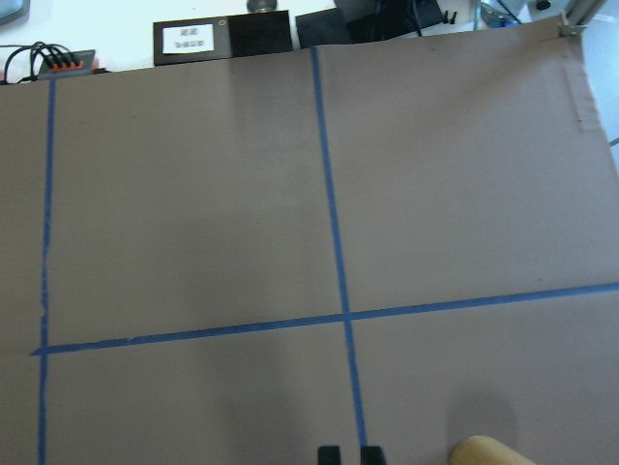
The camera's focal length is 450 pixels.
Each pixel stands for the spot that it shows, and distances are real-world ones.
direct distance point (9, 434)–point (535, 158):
785 millimeters
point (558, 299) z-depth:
582 millimeters
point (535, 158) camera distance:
628 millimeters
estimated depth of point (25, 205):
633 millimeters
